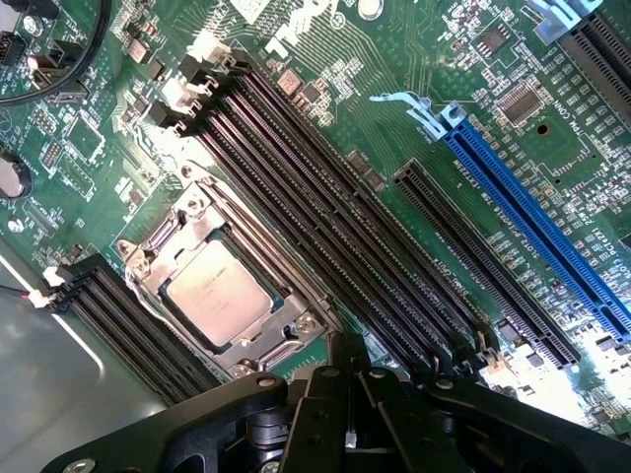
From the viewpoint of this photo, pixel (86, 338) is 215 mm away.
In this photo, of pixel (171, 378) and pixel (37, 43), the more distant one is pixel (171, 378).
Pixel (628, 173) appears at a camera distance of 119 mm.
Of the two, pixel (264, 44) and pixel (170, 299), the farther is pixel (170, 299).
Measured in 3D, the distance from pixel (628, 173) to pixel (171, 378) is 217 mm.
